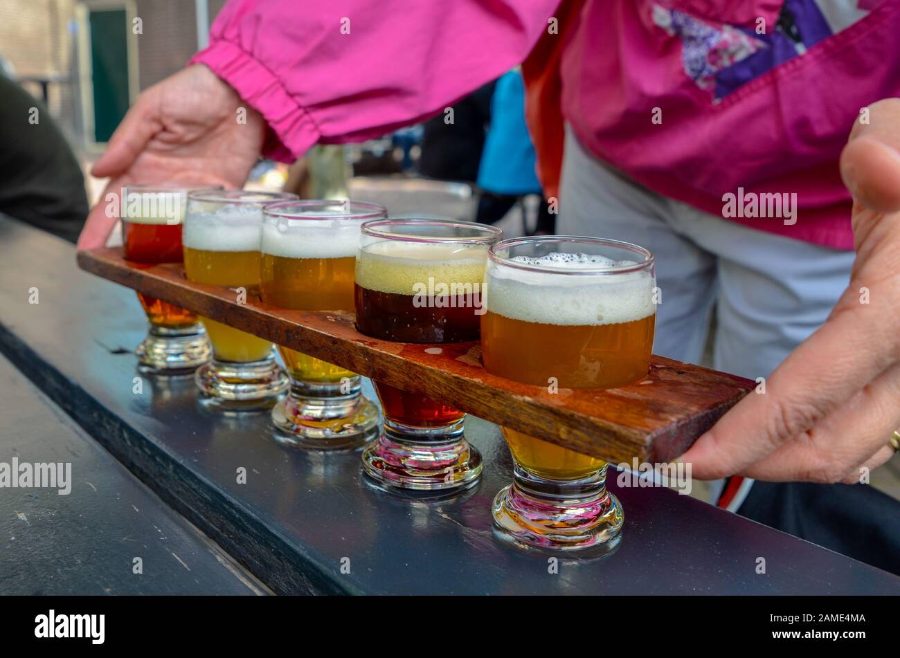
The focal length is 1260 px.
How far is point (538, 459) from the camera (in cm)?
49.7
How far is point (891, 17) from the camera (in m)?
0.616
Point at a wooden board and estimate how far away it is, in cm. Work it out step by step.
Location: (461, 372)
Opposite edges: (83, 264), (709, 426)
Span in pixels = sqrt((709 - 83)^2 + (426 - 264)^2) = 647 px
True span ≈ 25.0 cm
Depth = focal length * true span / span in pixels = 1260 * 25.0 / 647 = 48.7 cm
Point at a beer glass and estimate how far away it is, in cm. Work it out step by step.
Location: (557, 351)
Opposite edges: (554, 549), (573, 238)
Span in pixels = sqrt((573 - 554)^2 + (549 - 238)^2) = 312 px
True span ≈ 11.9 cm
Depth = focal length * true span / span in pixels = 1260 * 11.9 / 312 = 48.1 cm
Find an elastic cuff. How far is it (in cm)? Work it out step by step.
Location: (263, 99)
Opposite edges: (213, 43), (308, 149)
Span in pixels = sqrt((308 - 213)^2 + (149 - 43)^2) = 142 px
True span ≈ 7.4 cm
Depth = focal length * true span / span in pixels = 1260 * 7.4 / 142 = 65.7 cm
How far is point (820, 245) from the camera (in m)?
0.720
